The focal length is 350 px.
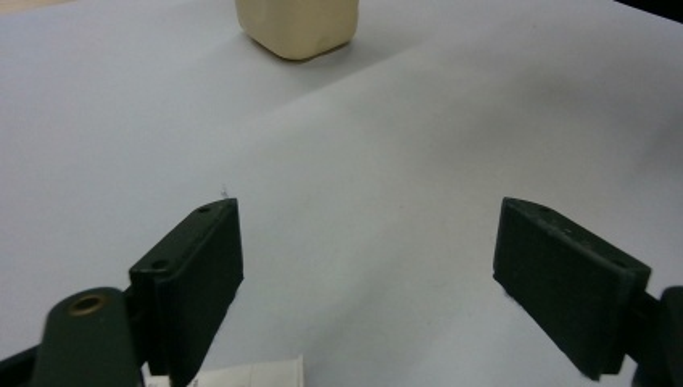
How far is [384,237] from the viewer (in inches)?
7.34

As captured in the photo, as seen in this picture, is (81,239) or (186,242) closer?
(186,242)

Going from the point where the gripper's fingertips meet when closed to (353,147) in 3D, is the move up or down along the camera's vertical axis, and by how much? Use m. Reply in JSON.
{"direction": "up", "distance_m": 0.038}

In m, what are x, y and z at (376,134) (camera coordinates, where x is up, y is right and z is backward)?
(0.040, 0.024, -0.239)

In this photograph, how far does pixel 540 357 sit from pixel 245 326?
0.13 meters

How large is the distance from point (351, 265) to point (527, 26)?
13.70 inches

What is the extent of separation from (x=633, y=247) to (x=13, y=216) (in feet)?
1.09

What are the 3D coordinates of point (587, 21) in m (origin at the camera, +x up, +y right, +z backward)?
(0.193, 0.276, -0.390)

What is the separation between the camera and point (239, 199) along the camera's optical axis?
0.640ft

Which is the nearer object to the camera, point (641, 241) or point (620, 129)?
point (641, 241)

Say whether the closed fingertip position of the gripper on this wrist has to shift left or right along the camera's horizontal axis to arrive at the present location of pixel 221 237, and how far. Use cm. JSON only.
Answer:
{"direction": "left", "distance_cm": 3.9}

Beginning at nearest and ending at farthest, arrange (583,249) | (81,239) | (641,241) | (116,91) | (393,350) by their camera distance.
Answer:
(583,249), (393,350), (81,239), (641,241), (116,91)

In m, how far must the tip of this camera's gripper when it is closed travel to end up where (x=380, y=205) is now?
0.09

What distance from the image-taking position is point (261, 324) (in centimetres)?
15.2

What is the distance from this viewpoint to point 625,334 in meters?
0.06

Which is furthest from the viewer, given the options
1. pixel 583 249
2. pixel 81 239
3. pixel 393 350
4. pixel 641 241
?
pixel 641 241

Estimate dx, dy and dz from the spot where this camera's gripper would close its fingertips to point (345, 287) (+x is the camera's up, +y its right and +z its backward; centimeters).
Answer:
(-3.7, -0.8, -5.3)

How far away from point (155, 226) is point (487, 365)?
17.1cm

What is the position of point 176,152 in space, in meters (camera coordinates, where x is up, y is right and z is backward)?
(0.025, -0.101, -0.214)

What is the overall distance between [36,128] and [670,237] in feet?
1.27

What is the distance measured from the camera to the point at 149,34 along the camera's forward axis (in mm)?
300

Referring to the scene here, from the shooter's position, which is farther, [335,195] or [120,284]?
[335,195]

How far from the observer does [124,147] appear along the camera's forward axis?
0.700 ft

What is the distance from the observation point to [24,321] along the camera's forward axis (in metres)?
0.14

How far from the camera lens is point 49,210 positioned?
18.1cm

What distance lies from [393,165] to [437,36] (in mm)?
190

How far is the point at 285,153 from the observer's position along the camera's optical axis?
0.723 ft
